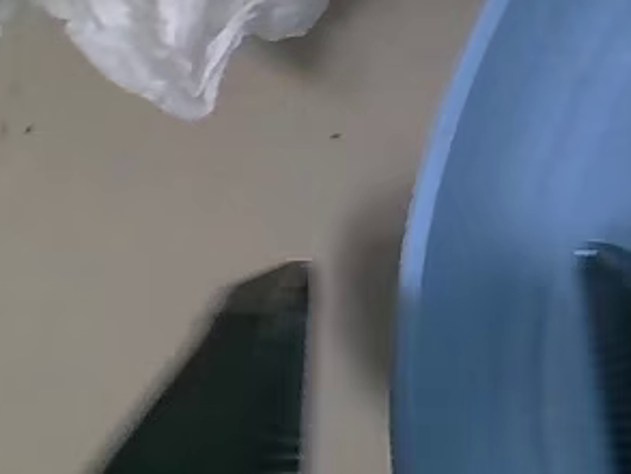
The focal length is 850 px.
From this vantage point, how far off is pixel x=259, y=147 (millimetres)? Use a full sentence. From where the picture was taken, pixel x=259, y=147 is about 114 mm away.
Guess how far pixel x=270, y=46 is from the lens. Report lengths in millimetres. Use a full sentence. In camera coordinates, pixel x=270, y=46 has a depth of 115 mm.
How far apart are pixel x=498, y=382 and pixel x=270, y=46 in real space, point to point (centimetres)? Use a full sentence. From pixel x=498, y=382 to pixel x=270, y=46 it is 5.4 cm.
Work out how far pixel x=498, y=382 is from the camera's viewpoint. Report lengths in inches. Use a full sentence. The distance between the lens and pixel x=498, y=382 is 3.8 in.
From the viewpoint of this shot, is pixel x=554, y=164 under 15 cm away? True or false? True
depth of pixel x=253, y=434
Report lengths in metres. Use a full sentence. Measured from the camera, pixel x=253, y=434 is 0.069 m away.
